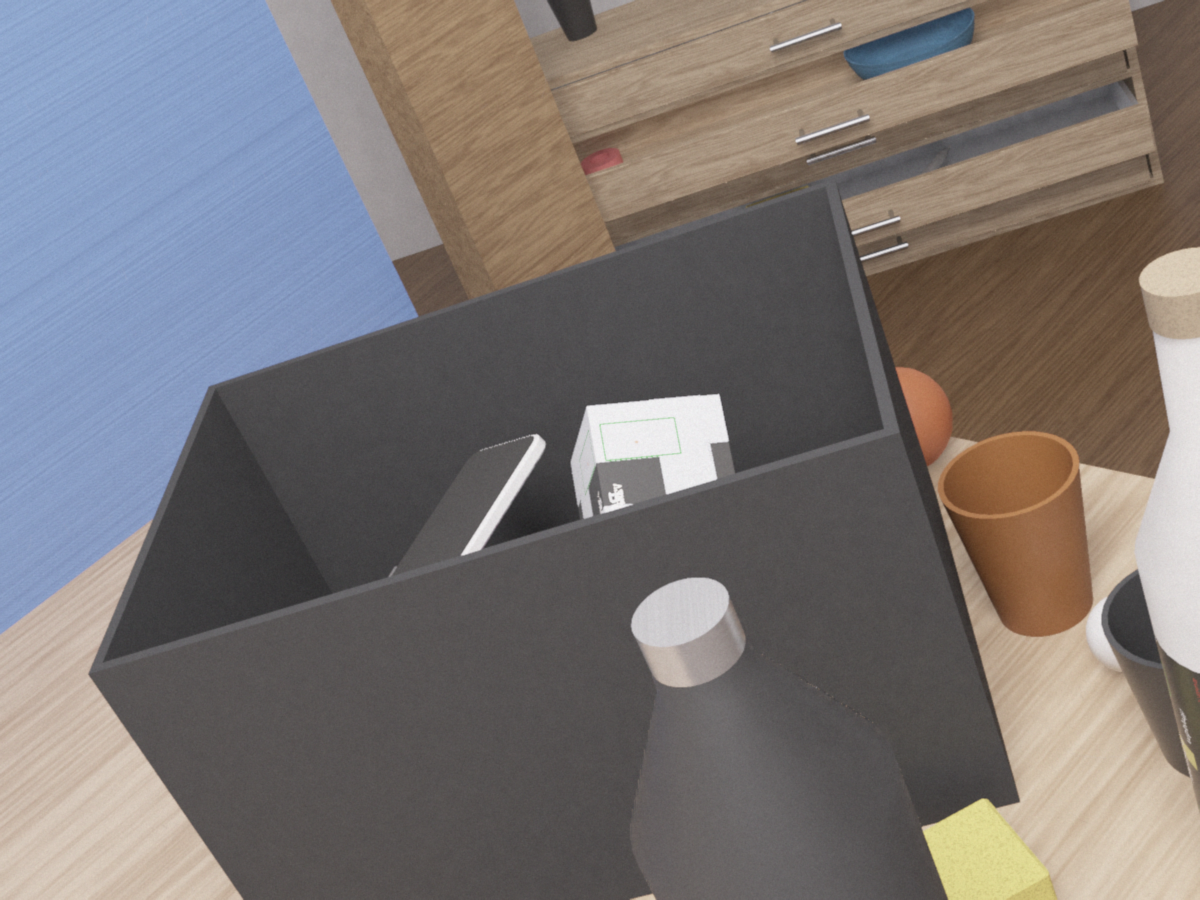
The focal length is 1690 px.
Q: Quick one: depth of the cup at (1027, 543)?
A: 844 millimeters
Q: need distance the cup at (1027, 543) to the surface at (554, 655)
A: 254 millimeters
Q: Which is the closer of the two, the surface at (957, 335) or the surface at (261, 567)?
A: the surface at (261, 567)
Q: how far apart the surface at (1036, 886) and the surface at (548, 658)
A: 233 millimeters
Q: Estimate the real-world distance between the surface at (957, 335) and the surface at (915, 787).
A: 1700 millimeters
